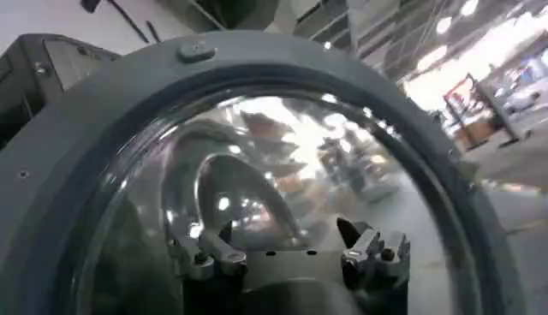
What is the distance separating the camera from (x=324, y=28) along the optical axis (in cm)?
642.6

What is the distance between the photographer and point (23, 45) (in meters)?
0.458
